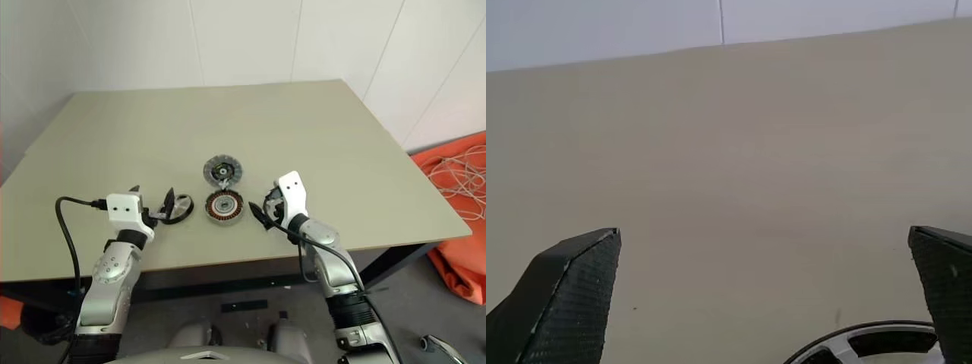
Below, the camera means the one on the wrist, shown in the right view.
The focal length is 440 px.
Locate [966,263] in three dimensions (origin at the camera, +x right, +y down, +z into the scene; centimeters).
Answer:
(4.4, 1.5, 7.9)

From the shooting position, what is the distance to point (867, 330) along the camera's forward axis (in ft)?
0.510

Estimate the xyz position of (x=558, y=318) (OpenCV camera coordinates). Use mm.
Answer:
(-27, 21, 66)

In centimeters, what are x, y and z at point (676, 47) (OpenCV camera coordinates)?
(-7.5, -19.2, 62.5)

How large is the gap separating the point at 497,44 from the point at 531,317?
26.89 inches

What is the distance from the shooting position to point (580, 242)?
0.084 metres

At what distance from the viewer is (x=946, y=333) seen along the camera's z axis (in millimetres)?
86

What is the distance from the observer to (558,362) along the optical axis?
2.55 inches

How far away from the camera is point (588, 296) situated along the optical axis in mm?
80

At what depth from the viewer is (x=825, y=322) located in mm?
182

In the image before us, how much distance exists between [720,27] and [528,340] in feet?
1.993

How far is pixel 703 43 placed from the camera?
62.3cm

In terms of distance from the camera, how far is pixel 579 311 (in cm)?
7.4

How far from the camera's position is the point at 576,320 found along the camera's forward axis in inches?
2.86
